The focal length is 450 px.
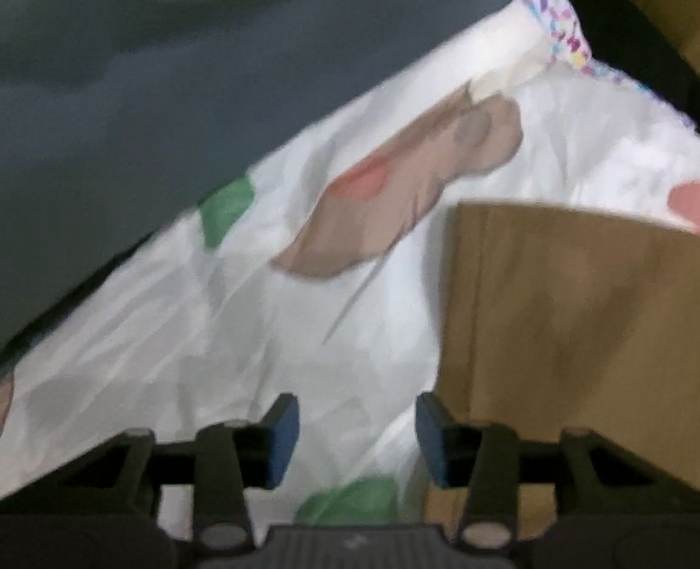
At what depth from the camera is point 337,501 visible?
17.7 cm

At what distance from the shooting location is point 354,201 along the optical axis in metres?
0.24

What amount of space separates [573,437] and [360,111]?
0.710ft

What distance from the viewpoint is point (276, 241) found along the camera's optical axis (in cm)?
24.5

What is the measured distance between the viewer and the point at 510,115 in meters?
0.24

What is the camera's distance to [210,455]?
83mm

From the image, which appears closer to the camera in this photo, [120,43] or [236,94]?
[120,43]

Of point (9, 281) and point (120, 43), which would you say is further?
point (9, 281)

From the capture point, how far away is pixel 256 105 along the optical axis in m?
0.22

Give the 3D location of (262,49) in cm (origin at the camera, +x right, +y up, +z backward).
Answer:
(-4.4, 11.7, -19.7)

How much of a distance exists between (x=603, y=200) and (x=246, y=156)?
0.683 ft

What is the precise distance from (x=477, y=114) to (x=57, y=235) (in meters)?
0.24

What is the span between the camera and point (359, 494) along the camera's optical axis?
17.8 centimetres

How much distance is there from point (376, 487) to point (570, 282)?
13.8cm

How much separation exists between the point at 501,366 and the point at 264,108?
0.18 meters

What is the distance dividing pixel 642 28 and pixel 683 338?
0.37 metres

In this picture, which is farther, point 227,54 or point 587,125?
point 587,125

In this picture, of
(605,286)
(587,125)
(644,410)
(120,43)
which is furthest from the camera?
(587,125)

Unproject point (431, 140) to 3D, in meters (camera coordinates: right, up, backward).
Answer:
(0.046, 0.082, -0.241)

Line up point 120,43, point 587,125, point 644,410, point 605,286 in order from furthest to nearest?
point 587,125
point 605,286
point 644,410
point 120,43

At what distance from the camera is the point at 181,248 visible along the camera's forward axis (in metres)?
0.25

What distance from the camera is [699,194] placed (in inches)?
8.79

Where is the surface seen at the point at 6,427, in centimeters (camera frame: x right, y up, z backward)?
(-20.5, -8.3, -19.5)
